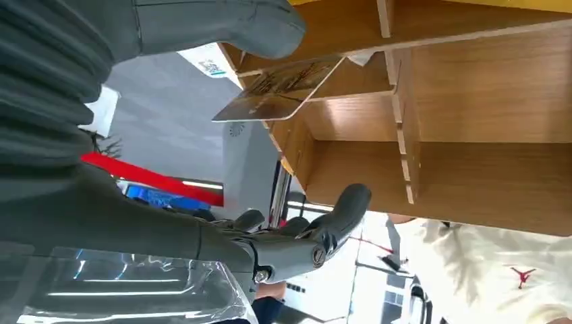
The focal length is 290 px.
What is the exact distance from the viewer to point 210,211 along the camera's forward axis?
1.217 metres

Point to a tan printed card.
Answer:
(279, 90)

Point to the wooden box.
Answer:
[472, 102]
